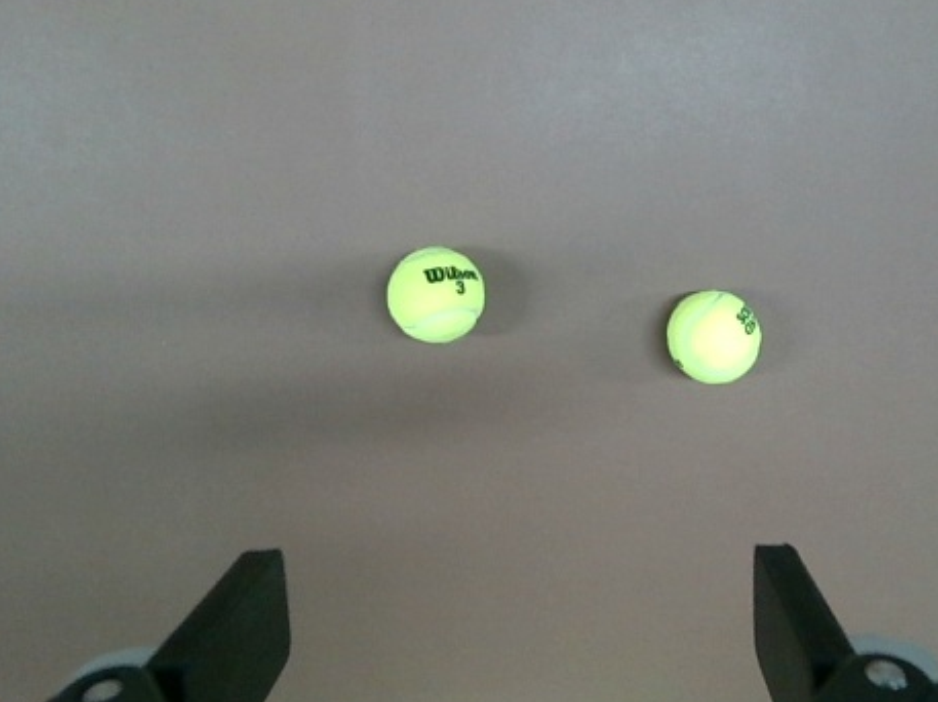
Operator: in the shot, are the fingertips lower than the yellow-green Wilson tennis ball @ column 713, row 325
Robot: yes
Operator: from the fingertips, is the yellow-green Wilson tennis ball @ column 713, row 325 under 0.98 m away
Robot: yes
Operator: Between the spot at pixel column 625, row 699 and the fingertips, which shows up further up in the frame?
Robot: the fingertips
